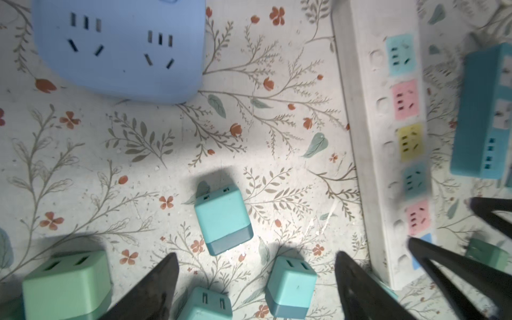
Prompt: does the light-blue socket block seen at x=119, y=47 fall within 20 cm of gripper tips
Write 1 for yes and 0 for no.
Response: 1

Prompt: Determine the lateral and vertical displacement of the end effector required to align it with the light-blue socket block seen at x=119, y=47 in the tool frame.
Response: left 8.9 cm, then up 9.7 cm

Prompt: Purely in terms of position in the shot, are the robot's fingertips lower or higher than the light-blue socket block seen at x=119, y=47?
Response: lower

